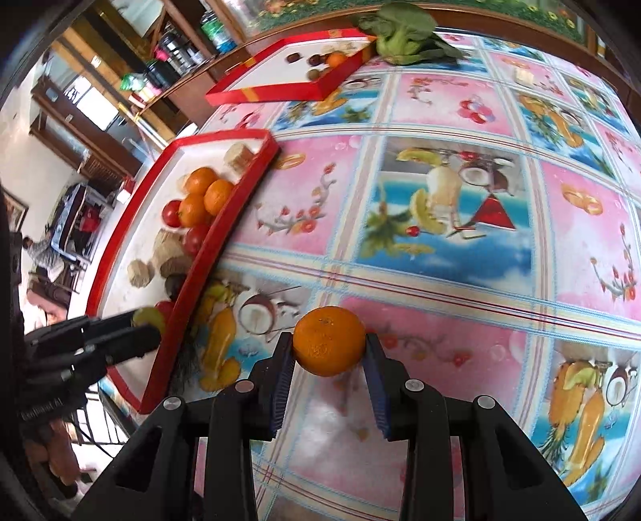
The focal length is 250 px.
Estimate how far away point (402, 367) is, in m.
0.091
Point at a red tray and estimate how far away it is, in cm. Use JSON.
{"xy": [221, 229], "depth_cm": 19.0}
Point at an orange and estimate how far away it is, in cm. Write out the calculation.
Position in the image: (330, 335)
Endpoints: (293, 341), (365, 341)
Span in pixels = 365 - 293 = 72 px
Real span ~ 3.3 cm
Distance from the camera = focal length * real span / span in pixels = 250 * 3.3 / 72 = 11.5 cm
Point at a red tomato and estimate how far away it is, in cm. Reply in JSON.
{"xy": [170, 212], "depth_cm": 21.1}
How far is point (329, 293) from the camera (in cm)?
16.2
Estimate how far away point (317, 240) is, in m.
0.179
